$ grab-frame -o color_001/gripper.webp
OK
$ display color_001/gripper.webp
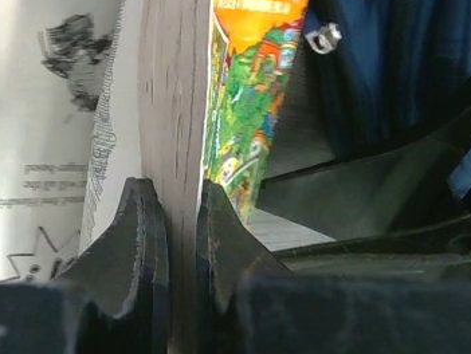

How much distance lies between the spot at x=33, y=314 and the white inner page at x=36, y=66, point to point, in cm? 16.0 cm
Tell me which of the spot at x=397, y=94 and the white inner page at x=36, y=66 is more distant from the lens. the spot at x=397, y=94
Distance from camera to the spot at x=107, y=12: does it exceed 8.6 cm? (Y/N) Y
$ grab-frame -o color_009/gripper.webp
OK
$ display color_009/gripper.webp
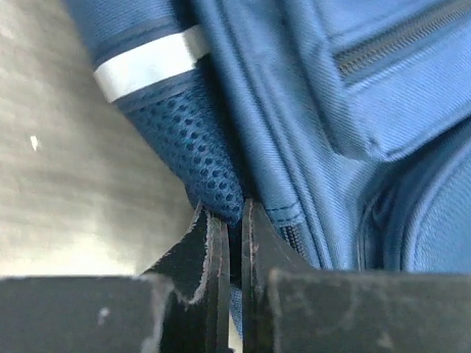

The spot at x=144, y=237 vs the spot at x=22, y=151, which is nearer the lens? the spot at x=22, y=151
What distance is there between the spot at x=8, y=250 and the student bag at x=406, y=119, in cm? 15.4 cm
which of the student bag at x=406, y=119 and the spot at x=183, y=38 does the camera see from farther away the student bag at x=406, y=119
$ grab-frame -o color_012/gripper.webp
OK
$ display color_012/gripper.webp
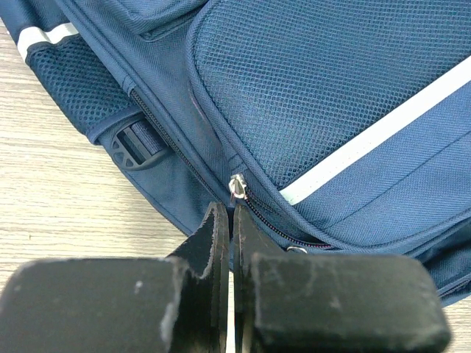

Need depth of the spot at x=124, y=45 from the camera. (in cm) 16.8 cm
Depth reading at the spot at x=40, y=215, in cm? 21.6 cm
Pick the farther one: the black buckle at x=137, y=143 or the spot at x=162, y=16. the black buckle at x=137, y=143
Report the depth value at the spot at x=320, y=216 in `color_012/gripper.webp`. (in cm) 15.5 cm
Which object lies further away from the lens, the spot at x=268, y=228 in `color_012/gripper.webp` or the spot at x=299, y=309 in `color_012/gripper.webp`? the spot at x=268, y=228 in `color_012/gripper.webp`
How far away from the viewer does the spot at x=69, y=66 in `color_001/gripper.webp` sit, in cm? 18.3 cm
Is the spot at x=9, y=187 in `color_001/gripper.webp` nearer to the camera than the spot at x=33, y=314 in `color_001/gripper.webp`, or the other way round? the spot at x=33, y=314 in `color_001/gripper.webp`
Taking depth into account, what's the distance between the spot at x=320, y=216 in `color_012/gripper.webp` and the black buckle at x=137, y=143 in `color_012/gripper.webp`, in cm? 12.5 cm
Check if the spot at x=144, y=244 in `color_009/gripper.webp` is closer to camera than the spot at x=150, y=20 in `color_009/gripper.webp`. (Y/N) N
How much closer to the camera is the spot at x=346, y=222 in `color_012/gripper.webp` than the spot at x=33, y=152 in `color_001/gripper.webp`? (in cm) 2.9 cm
